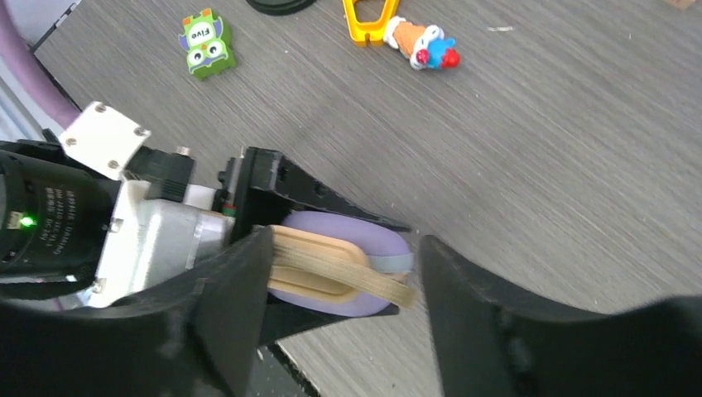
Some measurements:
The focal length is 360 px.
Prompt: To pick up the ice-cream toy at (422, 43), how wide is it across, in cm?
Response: Roughly 3.7 cm.

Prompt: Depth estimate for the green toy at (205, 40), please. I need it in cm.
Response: 38.6 cm or so.

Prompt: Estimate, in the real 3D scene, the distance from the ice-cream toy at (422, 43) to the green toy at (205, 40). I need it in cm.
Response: It comes to 23.5 cm.

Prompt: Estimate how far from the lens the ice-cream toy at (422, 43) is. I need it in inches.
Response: That's 12.6 in.

